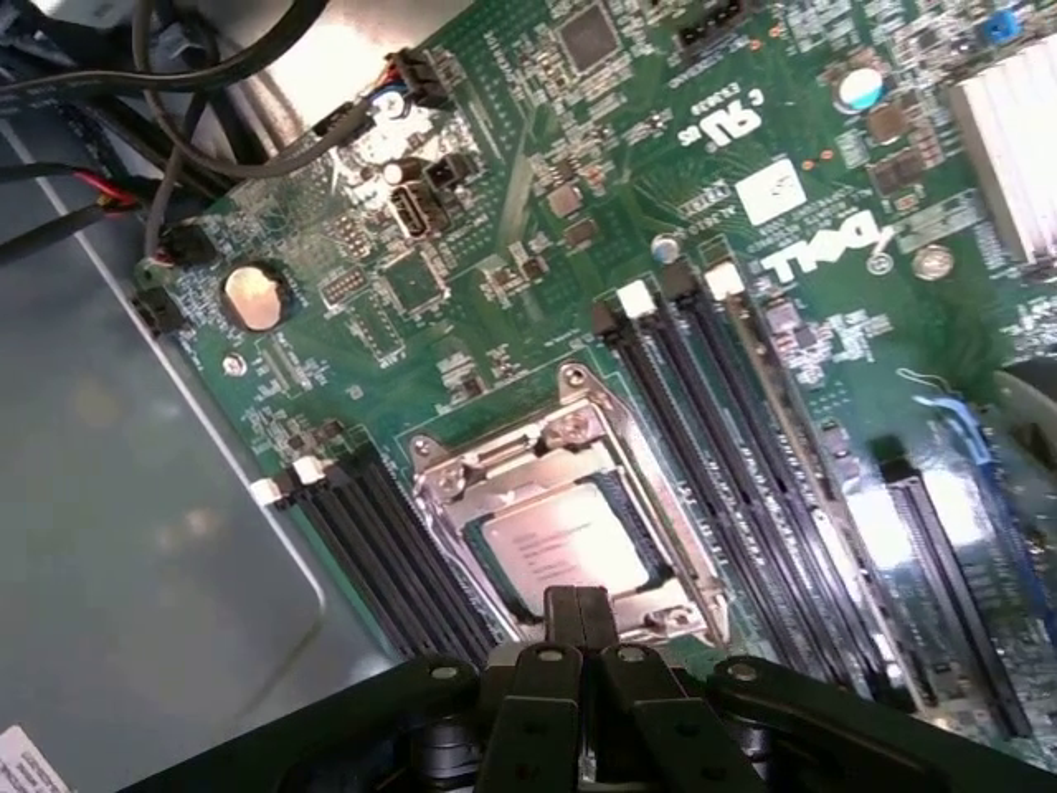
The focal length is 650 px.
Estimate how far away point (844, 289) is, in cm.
16.2
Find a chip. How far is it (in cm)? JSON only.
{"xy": [588, 37], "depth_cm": 15.6}
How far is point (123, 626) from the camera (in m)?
0.172
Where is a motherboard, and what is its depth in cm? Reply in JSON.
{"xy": [658, 304], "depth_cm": 16.3}
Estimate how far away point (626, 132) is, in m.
0.162
